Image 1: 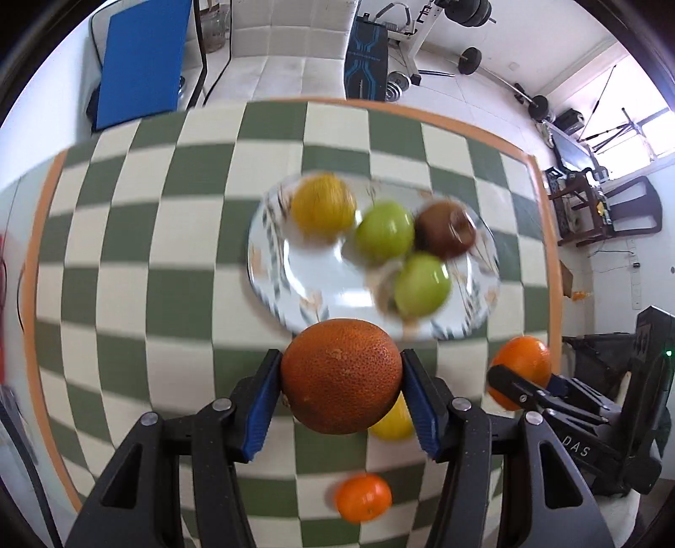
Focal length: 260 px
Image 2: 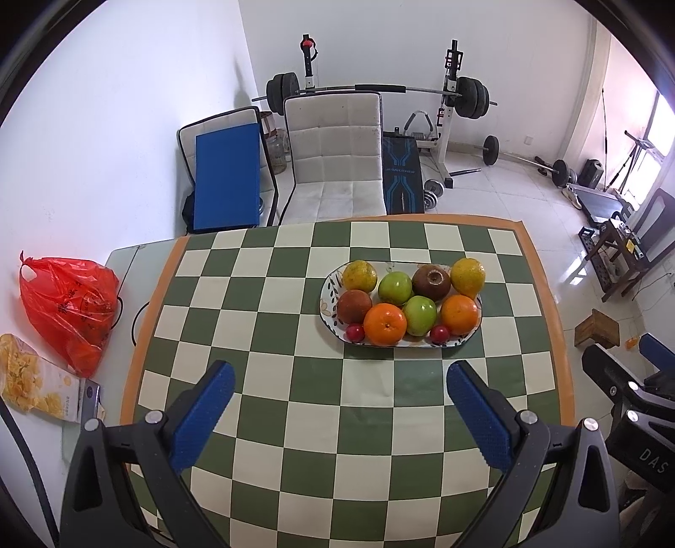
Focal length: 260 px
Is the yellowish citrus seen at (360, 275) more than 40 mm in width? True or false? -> True.
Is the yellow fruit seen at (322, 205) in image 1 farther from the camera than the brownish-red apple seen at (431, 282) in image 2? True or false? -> False.
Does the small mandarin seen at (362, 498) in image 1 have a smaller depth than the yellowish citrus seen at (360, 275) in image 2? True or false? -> True.
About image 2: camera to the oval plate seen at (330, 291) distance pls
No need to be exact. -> 450 mm.
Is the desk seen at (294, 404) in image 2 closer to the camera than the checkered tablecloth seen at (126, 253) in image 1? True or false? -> False.
